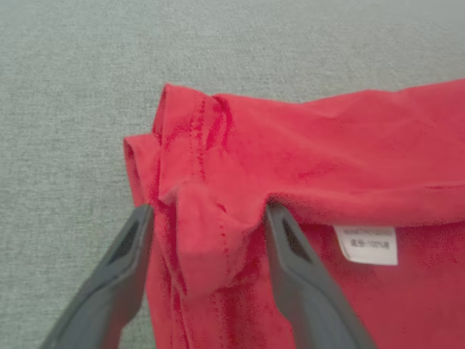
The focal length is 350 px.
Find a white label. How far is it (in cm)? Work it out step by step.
Position in the image: (366, 241)
Opposite edges: (365, 226), (365, 263)
Size in the image = 263 - 226 = 37 px
True size ≈ 1.5 cm
Depth = focal length × true size / size in the image = 350 × 1.5 / 37 = 14.2 cm
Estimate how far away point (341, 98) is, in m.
0.202
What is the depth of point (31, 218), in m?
0.149
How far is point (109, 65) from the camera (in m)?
0.217
